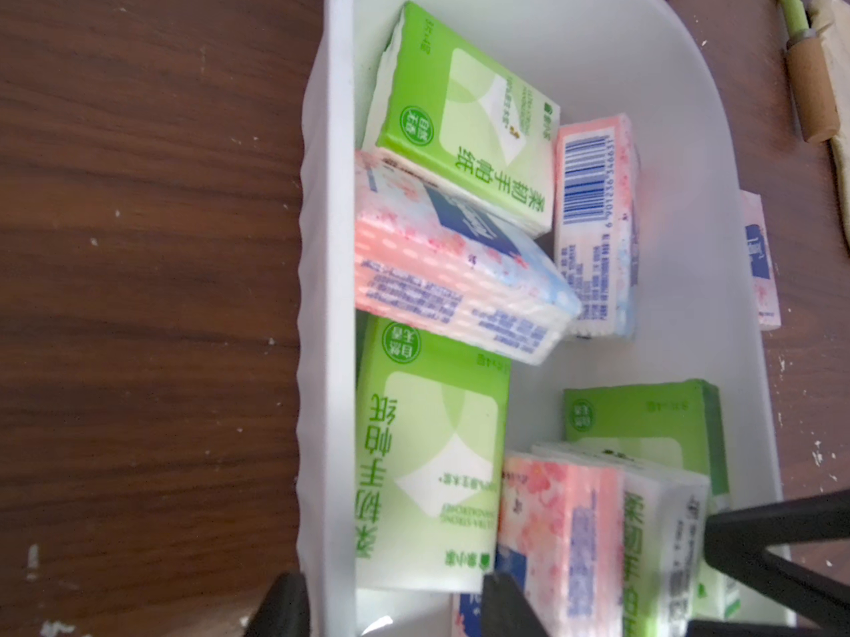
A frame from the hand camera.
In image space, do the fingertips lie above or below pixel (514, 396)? below
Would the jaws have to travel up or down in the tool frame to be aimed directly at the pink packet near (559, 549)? down
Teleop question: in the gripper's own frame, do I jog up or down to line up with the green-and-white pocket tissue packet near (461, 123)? up
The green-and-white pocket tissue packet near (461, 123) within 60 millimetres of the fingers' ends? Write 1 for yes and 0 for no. 0
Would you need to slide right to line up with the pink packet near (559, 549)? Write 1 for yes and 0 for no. 1
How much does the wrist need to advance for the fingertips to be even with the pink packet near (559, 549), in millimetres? 24 millimetres
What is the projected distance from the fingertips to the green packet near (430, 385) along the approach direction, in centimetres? 5.1 centimetres
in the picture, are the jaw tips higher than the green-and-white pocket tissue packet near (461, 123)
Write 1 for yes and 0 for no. 0
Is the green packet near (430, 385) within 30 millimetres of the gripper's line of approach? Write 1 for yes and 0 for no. 1
